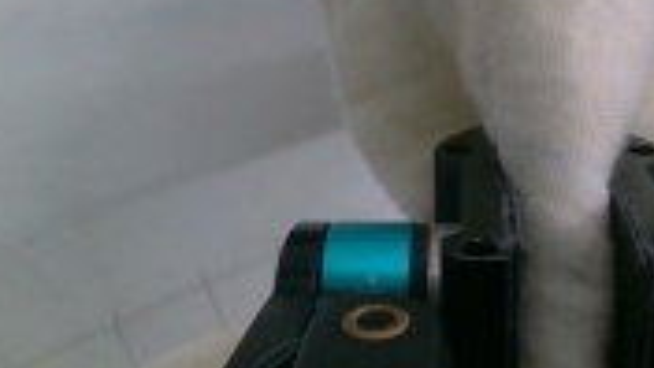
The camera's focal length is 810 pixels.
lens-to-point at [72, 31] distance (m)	0.176
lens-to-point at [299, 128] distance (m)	0.198
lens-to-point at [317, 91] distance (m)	0.206
